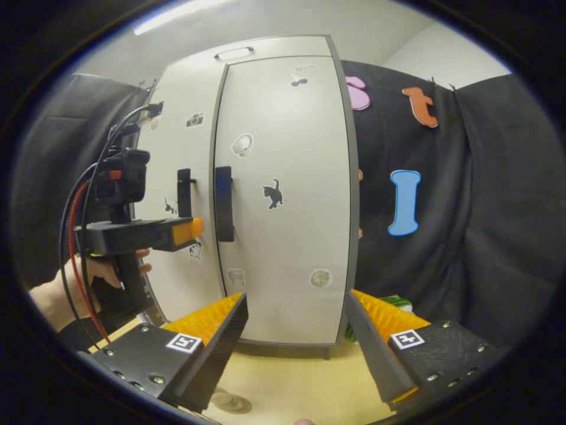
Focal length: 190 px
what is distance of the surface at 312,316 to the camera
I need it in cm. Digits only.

33.6

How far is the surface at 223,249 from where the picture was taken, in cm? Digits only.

35.0

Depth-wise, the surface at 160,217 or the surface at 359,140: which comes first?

surface at 160,217

